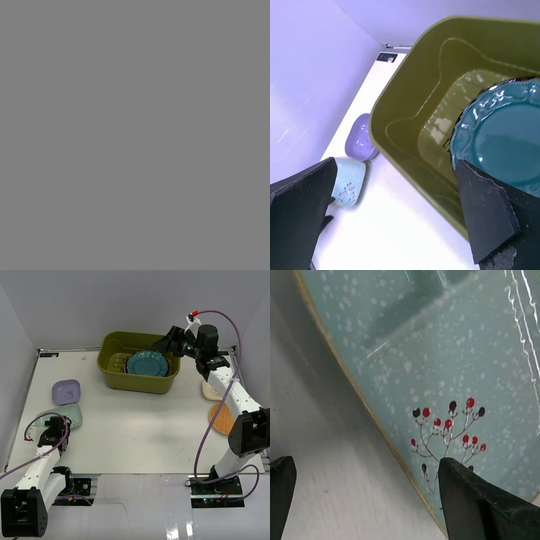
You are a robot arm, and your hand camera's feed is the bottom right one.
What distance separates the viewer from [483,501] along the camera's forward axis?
0.295ft

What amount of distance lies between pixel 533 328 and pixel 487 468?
8.8cm

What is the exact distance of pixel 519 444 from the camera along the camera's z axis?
218 mm

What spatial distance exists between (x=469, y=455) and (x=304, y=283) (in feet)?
0.446

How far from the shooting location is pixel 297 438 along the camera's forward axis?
143mm

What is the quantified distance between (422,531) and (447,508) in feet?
0.277

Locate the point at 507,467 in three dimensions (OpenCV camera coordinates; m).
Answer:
(0.068, 0.042, 0.216)

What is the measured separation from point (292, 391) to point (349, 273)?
0.180 feet

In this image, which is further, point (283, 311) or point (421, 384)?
point (421, 384)

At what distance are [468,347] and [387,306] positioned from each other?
0.185 ft

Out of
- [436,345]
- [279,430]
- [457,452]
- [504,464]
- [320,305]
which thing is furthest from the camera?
[504,464]

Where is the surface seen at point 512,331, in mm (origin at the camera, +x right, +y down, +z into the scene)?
(60, -42, 190)

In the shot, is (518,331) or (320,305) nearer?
(320,305)

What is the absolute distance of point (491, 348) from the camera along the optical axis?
0.186 metres

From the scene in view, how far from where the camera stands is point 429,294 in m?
0.151

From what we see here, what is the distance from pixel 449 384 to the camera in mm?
175

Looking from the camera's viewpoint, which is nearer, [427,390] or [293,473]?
[293,473]

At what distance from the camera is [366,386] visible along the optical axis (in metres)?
0.135

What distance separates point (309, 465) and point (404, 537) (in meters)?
0.083

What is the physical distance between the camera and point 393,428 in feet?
0.485

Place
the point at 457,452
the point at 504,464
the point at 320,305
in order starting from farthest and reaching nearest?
the point at 504,464 > the point at 457,452 > the point at 320,305

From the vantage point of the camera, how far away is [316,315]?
0.364ft

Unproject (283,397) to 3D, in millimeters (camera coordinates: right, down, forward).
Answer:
(-53, -3, 136)
